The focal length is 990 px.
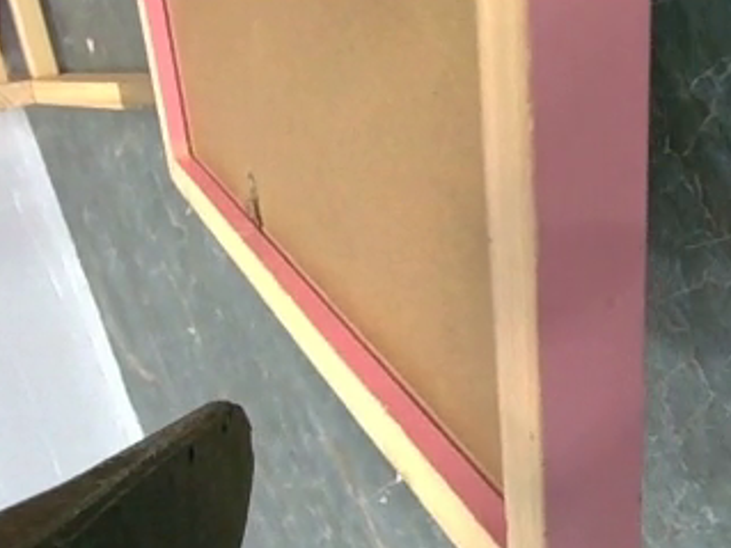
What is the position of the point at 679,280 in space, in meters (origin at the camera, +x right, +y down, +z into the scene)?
(0.083, 0.002, 0.253)

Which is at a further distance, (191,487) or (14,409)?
(14,409)

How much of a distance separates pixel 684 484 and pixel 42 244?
530 millimetres

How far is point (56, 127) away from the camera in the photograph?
64.1 centimetres

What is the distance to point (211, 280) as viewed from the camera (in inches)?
20.26

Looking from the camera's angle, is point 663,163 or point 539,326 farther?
point 663,163

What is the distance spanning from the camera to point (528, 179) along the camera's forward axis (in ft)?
0.457

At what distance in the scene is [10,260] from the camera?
69.4 centimetres

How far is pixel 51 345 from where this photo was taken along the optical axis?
0.701 metres

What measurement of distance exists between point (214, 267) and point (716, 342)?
308 millimetres

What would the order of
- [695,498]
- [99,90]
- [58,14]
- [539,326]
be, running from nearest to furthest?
[539,326]
[695,498]
[99,90]
[58,14]

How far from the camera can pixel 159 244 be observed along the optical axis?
559 mm

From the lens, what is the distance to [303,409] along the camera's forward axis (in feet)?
1.549

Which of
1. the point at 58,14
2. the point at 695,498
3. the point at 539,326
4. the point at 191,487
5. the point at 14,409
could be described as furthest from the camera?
the point at 14,409

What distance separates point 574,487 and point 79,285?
58.9cm

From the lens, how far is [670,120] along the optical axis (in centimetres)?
24.0

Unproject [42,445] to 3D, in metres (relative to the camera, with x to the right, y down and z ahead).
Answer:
(-0.207, 0.113, 0.692)

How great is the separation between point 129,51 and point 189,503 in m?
0.419

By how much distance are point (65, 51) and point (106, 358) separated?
219 mm

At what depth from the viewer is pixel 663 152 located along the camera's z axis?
0.245 metres

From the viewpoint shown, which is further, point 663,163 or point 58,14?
point 58,14

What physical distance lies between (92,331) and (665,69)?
54.2 cm

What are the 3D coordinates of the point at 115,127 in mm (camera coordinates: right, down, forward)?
(-129, -77, 559)
